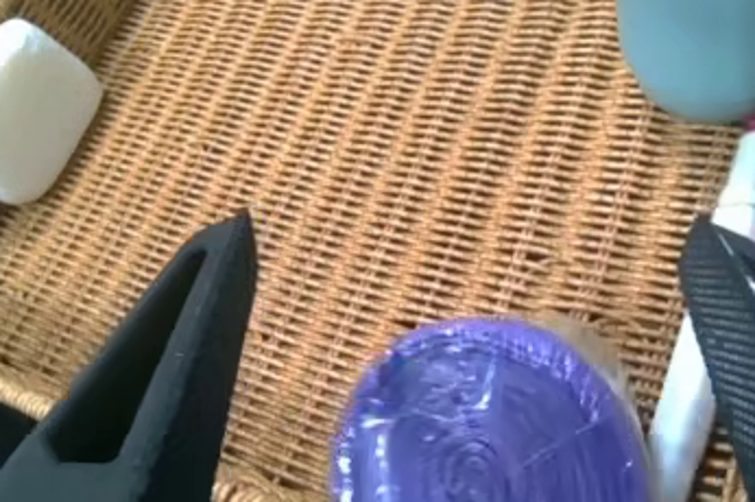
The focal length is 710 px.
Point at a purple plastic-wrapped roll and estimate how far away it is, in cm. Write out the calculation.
Position in the image: (489, 465)
Opposite edges: (332, 485), (649, 485)
Size in pixels = 649 - 332 = 317 px
Physical size ≈ 6.3 cm
Depth = focal length × physical size / size in pixels = 710 × 6.3 / 317 = 14.1 cm
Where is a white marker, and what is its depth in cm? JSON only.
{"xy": [684, 422], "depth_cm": 21.9}
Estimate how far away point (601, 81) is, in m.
0.29
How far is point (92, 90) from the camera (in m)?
0.38
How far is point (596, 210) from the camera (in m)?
0.27
